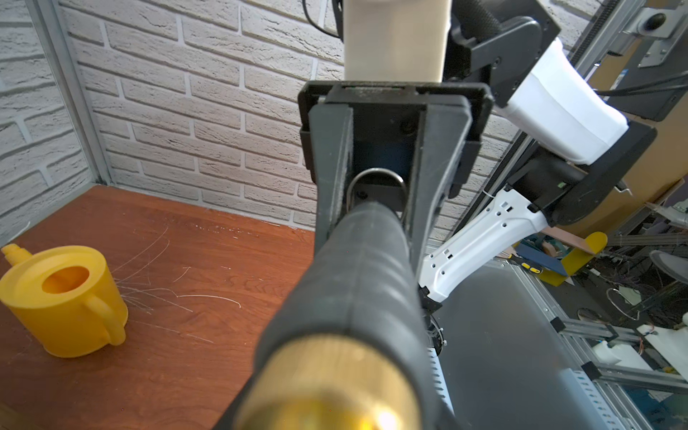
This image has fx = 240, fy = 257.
### which of pixel column 130, row 376 and pixel column 286, row 77 does the camera see from farther away
pixel column 286, row 77

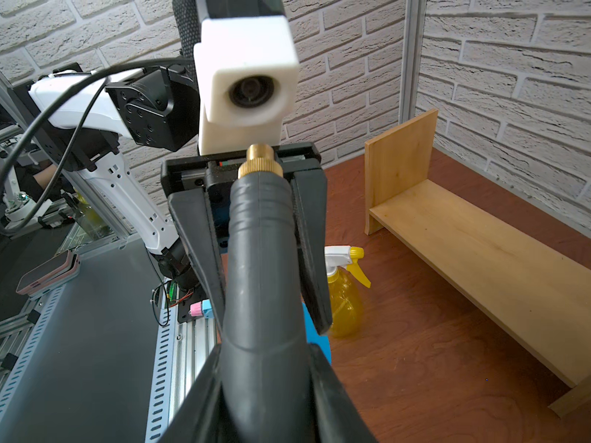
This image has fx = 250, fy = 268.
### which of pixel column 444, row 102 and pixel column 440, row 329 does the camera see from farther away
pixel column 444, row 102

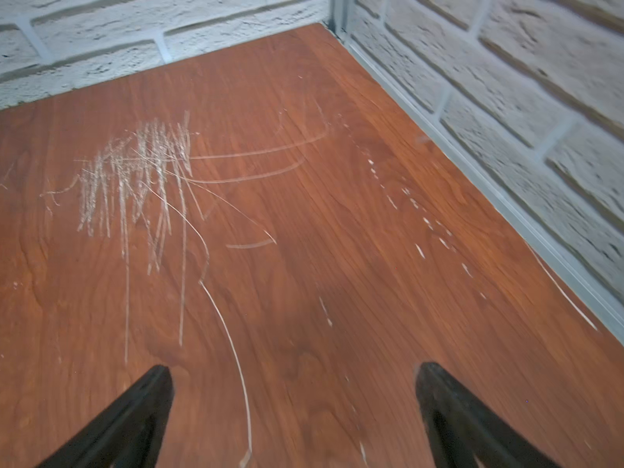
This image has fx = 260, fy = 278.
### which of pixel column 4, row 314 and pixel column 52, row 213 does the camera see from farther away
pixel column 52, row 213

